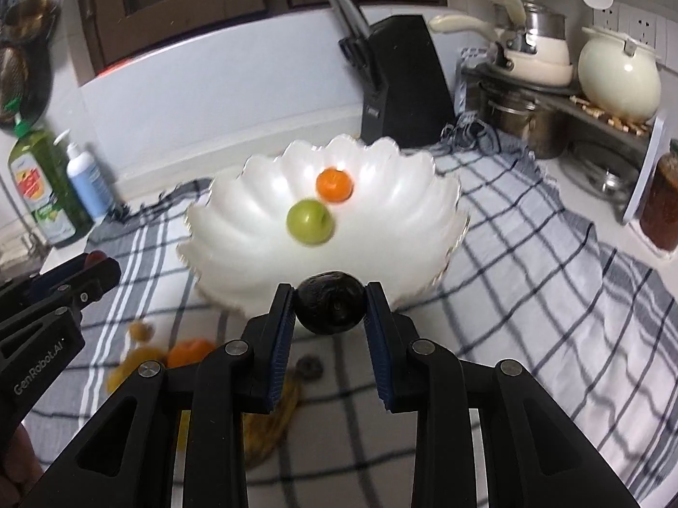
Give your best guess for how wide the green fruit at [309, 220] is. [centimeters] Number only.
5.1
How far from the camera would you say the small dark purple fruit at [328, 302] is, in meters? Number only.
0.108
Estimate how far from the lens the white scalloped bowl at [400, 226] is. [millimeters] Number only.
331
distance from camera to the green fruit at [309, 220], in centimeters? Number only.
30.4
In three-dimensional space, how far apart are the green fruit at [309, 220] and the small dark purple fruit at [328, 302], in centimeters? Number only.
19.9
